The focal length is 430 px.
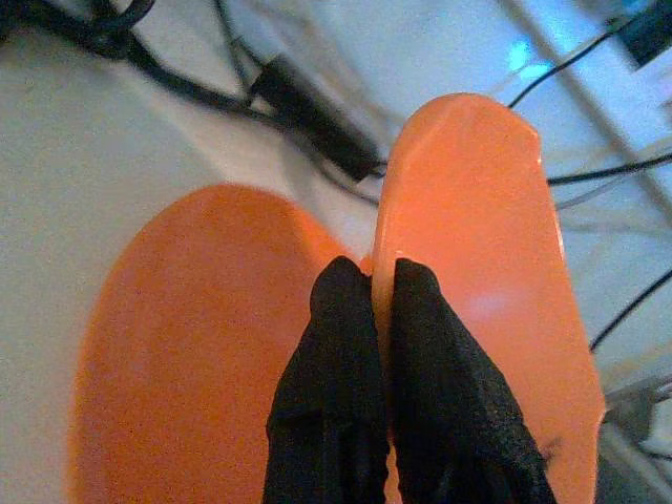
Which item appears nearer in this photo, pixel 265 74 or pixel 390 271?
pixel 390 271

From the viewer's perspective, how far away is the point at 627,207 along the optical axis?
0.43m

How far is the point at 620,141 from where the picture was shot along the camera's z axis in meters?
0.40

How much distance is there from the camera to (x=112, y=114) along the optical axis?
0.22 meters

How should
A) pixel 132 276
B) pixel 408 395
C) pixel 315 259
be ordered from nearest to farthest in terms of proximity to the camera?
pixel 408 395 → pixel 132 276 → pixel 315 259

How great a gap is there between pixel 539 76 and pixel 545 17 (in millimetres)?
48

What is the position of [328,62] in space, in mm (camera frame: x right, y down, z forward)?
(-10, -183, 407)

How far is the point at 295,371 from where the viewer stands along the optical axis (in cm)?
6.7

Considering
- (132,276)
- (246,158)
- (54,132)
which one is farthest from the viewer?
(246,158)

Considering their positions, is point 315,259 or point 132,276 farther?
point 315,259

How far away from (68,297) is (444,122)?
0.442 feet

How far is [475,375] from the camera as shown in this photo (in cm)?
6.4

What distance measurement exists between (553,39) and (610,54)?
49mm

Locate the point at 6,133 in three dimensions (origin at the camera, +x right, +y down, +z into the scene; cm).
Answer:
(-13.4, -4.8, 17.1)

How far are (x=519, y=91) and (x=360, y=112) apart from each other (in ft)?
0.49

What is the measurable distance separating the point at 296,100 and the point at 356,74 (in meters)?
0.08

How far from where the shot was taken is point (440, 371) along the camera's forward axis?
65 millimetres

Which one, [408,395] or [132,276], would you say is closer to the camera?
[408,395]

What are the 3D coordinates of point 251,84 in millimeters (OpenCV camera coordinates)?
(-76, -146, 367)

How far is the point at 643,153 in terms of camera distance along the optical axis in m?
0.39

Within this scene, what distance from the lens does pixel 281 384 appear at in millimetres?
67

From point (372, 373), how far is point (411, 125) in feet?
0.22

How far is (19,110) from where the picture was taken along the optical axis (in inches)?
7.19
